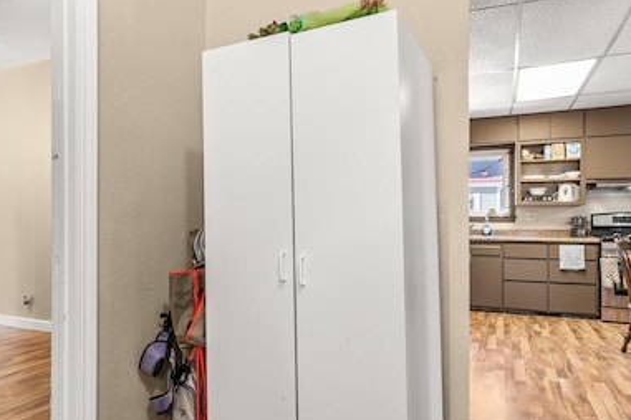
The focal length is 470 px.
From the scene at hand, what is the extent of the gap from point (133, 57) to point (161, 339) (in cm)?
125

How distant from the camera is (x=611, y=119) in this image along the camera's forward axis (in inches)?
230

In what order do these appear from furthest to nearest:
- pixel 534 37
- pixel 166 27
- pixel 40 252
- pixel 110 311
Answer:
pixel 40 252, pixel 534 37, pixel 166 27, pixel 110 311

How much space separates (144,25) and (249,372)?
62.3 inches

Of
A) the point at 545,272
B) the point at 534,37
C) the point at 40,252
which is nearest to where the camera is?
the point at 534,37

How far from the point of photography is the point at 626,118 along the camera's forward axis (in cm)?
578

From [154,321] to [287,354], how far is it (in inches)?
32.5

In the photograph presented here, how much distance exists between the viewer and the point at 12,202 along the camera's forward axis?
4.75 meters

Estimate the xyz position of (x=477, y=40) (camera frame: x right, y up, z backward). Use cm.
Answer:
(126, 131, -381)

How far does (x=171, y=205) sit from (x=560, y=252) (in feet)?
15.5

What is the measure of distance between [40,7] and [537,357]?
4754 millimetres

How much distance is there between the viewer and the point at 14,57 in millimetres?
4569

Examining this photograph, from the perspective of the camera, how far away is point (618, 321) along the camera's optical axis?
17.0 ft

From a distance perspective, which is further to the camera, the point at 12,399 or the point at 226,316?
the point at 12,399

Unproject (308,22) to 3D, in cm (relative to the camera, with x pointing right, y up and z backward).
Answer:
(-3, 64, -165)

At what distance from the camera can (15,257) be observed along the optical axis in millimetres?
4711

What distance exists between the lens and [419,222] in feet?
5.57

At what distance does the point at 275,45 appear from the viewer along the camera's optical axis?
167 centimetres

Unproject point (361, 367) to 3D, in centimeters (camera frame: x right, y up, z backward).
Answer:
(15, -51, -149)

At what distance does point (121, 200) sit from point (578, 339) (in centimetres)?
429

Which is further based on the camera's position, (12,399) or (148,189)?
(12,399)

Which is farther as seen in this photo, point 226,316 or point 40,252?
point 40,252

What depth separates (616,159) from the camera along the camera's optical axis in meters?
5.75
